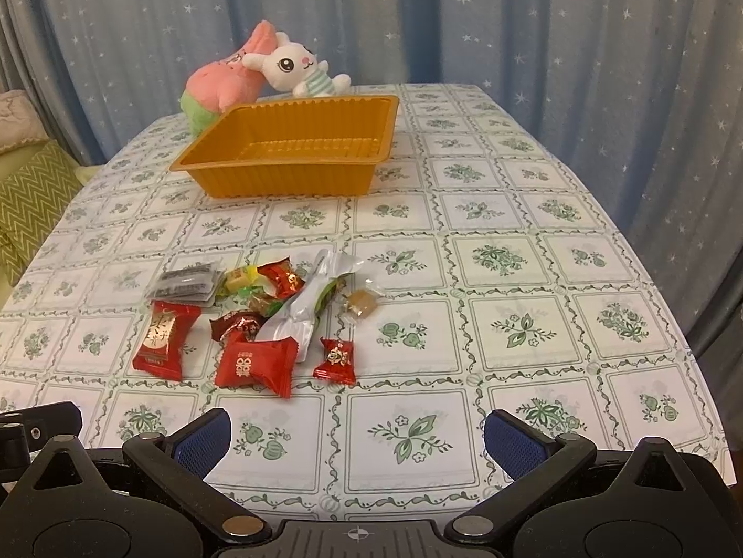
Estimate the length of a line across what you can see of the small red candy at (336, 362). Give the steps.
Real size ≈ 3.1 cm
Opposite edges: (333, 382), (341, 340)
Apparent size = √((341 − 333)² + (382 − 340)²) = 43 px
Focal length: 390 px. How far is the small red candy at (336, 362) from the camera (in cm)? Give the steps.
Distance from the camera = focal length × real size / apparent size = 390 × 3.1 / 43 = 28.1 cm
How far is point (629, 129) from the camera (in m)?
0.691
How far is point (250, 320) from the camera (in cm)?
31.0
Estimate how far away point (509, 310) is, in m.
0.315
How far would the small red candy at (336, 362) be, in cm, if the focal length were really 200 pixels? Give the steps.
Distance from the camera = focal length × real size / apparent size = 200 × 3.1 / 43 = 14.4 cm
